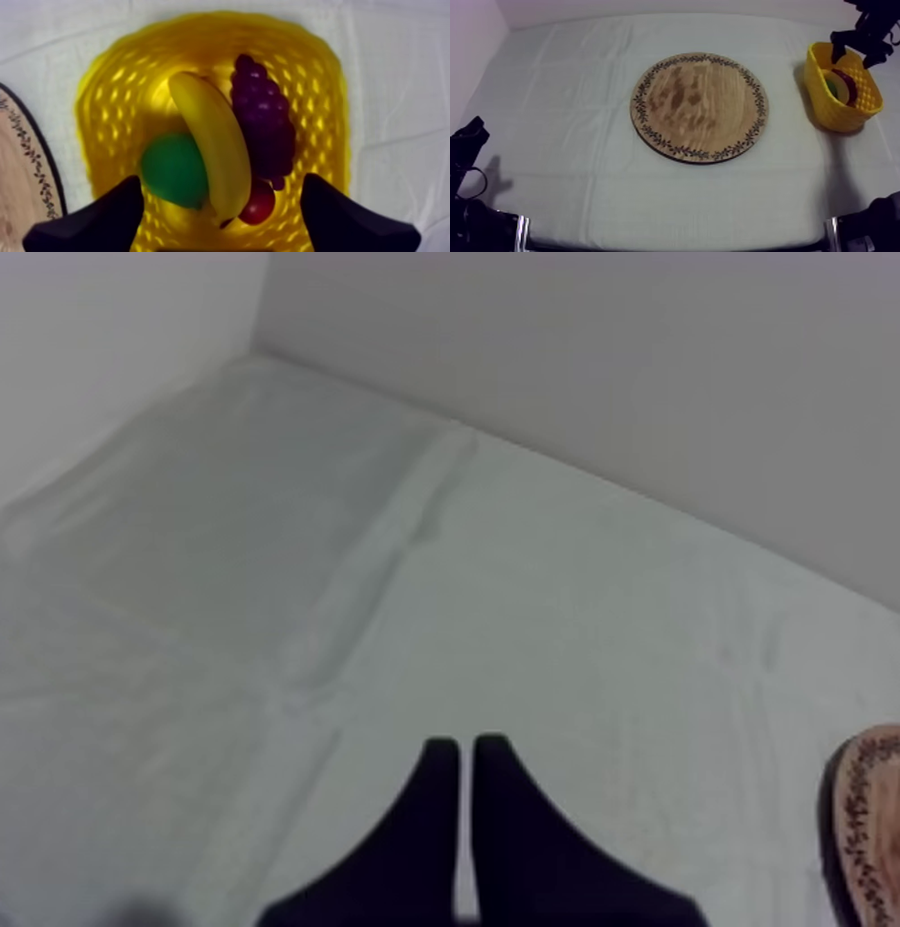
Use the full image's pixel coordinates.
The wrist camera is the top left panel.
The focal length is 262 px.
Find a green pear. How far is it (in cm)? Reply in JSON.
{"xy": [171, 169], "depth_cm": 19.8}
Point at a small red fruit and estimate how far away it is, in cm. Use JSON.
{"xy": [259, 204], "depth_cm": 22.6}
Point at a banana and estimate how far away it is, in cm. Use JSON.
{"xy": [213, 147], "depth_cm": 19.0}
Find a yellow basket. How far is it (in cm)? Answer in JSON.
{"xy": [107, 100], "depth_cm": 16.3}
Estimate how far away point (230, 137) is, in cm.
19.3
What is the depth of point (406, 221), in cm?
29.7
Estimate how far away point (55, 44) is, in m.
0.23
